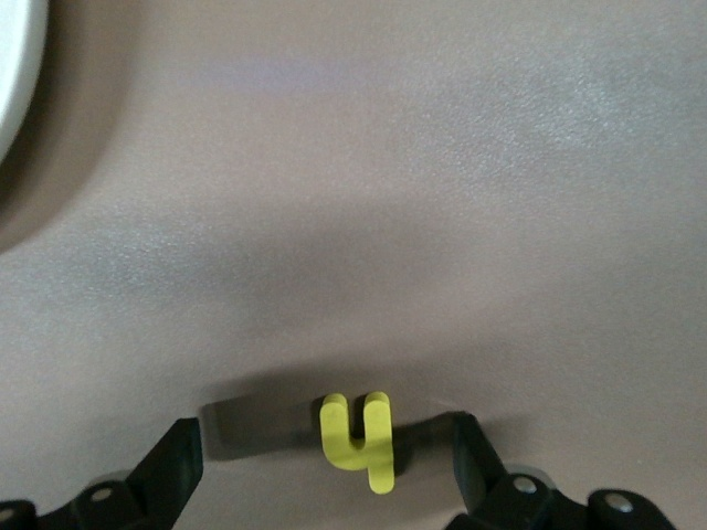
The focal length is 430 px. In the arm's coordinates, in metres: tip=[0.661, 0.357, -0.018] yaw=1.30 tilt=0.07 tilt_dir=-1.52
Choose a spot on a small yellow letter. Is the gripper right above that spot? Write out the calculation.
Small yellow letter: pixel (379, 447)
Spot straight below the gripper: (327, 422)
Error right in the image ≈ 0.020 m
Error up in the image ≈ 0.003 m
Image right, in the arm's axes = (cos(yaw), sin(yaw)) = (cos(1.30), sin(1.30)) = (0.267, 0.964)
Image up, in the arm's axes = (-sin(yaw), cos(yaw)) = (-0.964, 0.267)
Move = error right * image right + error up * image up = 0.020 * (0.267, 0.964) + 0.003 * (-0.964, 0.267) = (0.002, 0.020) m
Goal = tip + move = (0.661, 0.357) + (0.002, 0.020) = (0.663, 0.377) m
Length of the move = sqrt(0.002^2 + 0.020^2) = 0.02010 m
Lined up (within 0.02 m)? 0.02010 >= 0.02, so no
